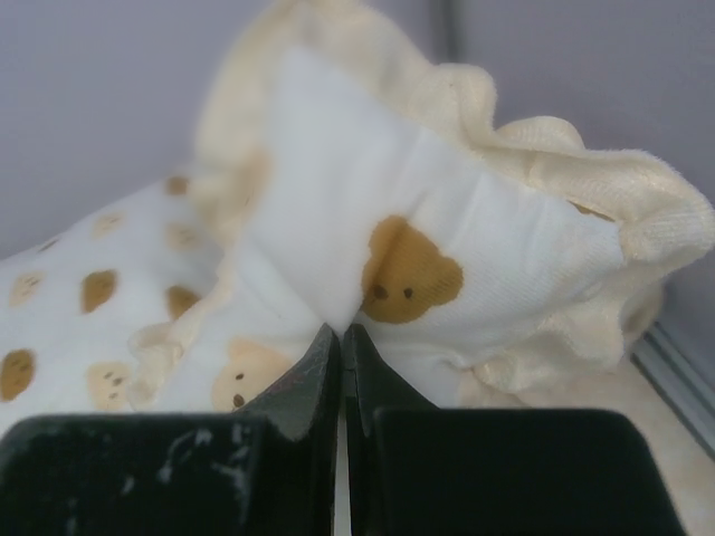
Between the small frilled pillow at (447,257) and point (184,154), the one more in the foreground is the small frilled pillow at (447,257).
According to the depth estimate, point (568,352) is 16.2 centimetres from the camera.
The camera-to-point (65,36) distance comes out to 47.7 centimetres.
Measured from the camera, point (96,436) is 3.2 centimetres away.
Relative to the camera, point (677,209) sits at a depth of 14.0 centimetres.
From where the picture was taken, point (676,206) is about 14.0 centimetres away.
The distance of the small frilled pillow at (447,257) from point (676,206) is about 7.7 centimetres.
